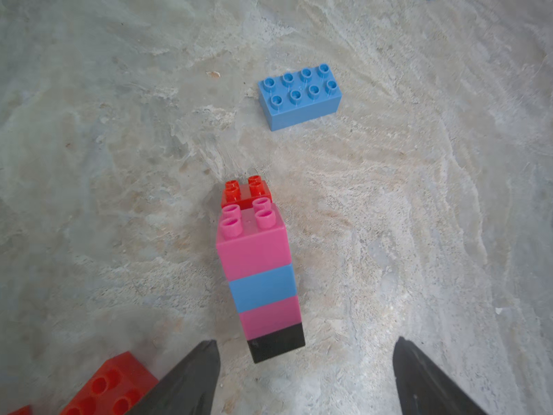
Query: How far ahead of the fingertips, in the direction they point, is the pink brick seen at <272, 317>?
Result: 0.02 m
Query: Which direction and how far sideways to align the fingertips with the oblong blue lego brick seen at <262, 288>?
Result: Left 0.02 m
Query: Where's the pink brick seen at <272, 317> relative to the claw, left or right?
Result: Left
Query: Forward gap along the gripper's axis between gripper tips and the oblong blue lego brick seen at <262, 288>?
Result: 0.02 m
